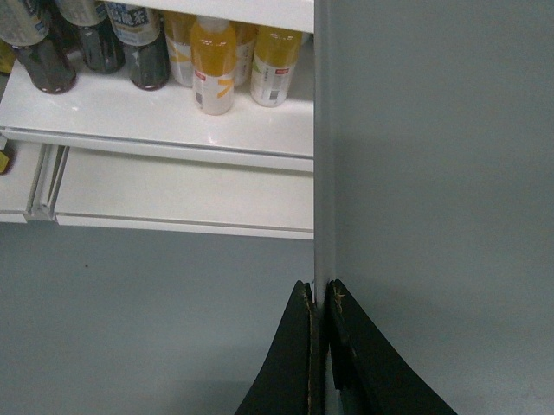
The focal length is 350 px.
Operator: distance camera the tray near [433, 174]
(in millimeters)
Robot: 121 millimeters
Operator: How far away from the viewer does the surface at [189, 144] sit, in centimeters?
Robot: 58.5 centimeters
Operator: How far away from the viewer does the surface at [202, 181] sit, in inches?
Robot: 32.2 inches
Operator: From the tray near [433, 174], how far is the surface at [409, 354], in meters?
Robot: 0.061 meters
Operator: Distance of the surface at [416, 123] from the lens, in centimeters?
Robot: 12.7 centimeters
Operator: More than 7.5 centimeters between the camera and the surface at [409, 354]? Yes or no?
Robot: Yes
